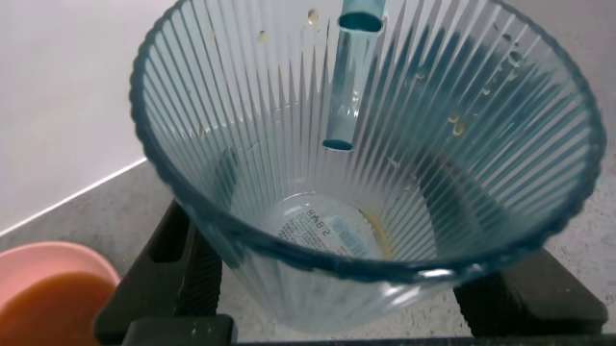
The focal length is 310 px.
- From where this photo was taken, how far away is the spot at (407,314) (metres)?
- It's roughly 0.289 metres from the lens.
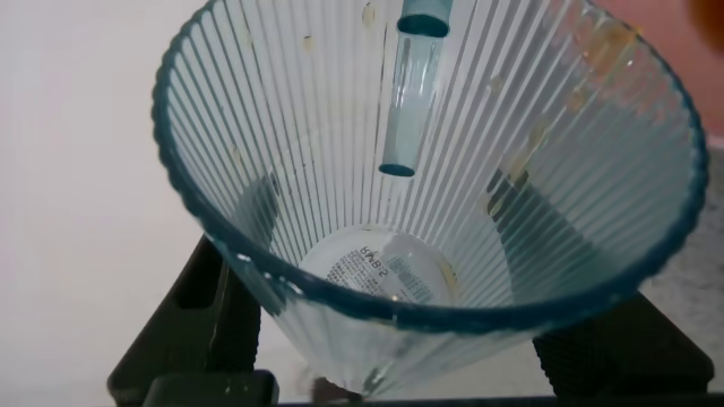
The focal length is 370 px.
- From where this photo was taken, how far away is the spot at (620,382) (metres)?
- It's roughly 0.065 metres from the lens.
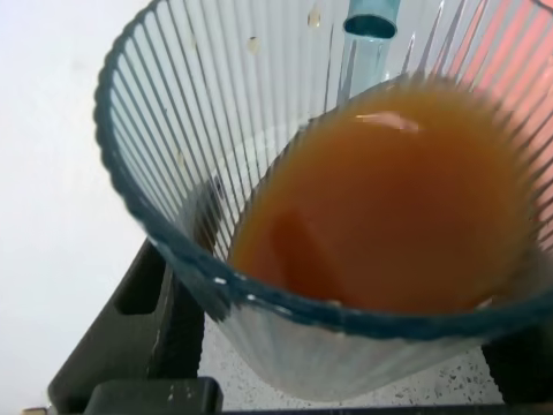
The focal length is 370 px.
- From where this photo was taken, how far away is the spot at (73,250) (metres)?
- It's roughly 0.375 metres from the lens.
